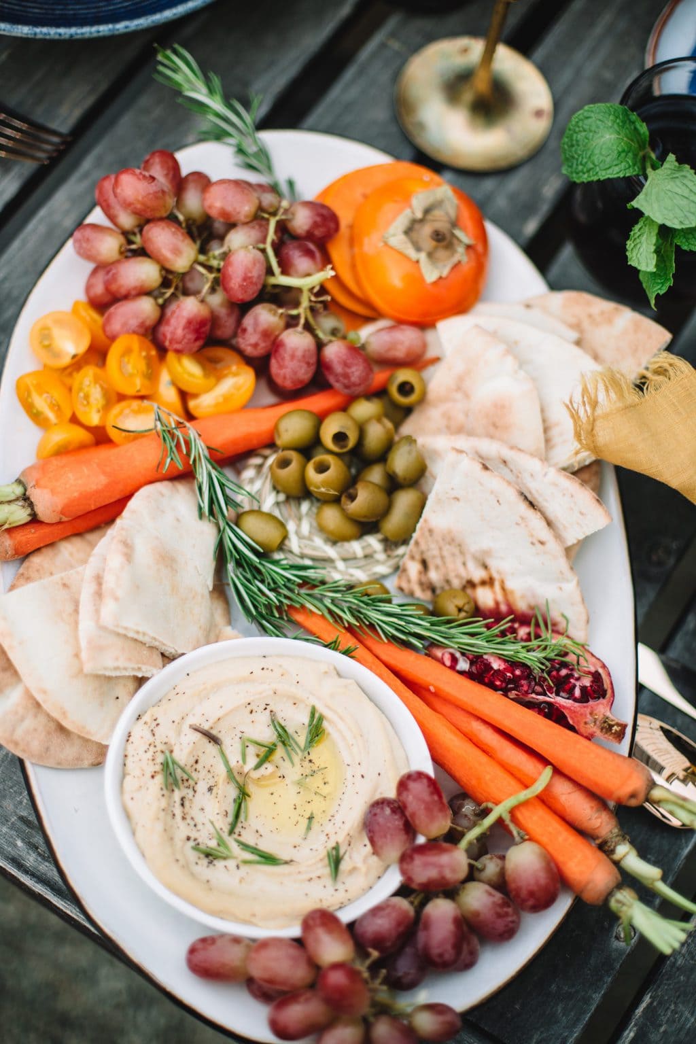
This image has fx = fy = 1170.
[request] How long is it, the rosemary sprig located at column 323, row 593? Answer in a sentence.
[reply] The longest visible dimension of the rosemary sprig located at column 323, row 593 is 7.0 inches.
[request] Wider than 8 inches? I mean the white ceramic bowl located at column 226, row 654. True or false?
[reply] False.
[request] How far off is the red grape located at column 531, row 877 from the rosemary sprig located at column 323, row 593? Answer in a sentence.
[reply] In the real scene, the rosemary sprig located at column 323, row 593 and the red grape located at column 531, row 877 are separated by 5.4 inches, point to point.
[request] Roughly how long would you say the bunch of red grapes located at column 223, row 274 is? Answer in a sentence.
[reply] Measured end to end, the bunch of red grapes located at column 223, row 274 is approximately 5.8 inches.
[request] In the real world, how wide is the bowl of hummus located at column 259, row 782? Answer in a sentence.
[reply] Width-wise, the bowl of hummus located at column 259, row 782 comes in at 4.6 inches.
[request] is the red grape located at column 531, row 877 over 2 inches wide
True or false?
[reply] False.
[request] Give the 3D distance separating the pita bread wedge located at column 491, row 548 and the white ceramic bowl located at column 226, row 654. Answer in a sentence.
[reply] Measured in 3D, the distance from the pita bread wedge located at column 491, row 548 to the white ceramic bowl located at column 226, row 654 is 4.6 inches.
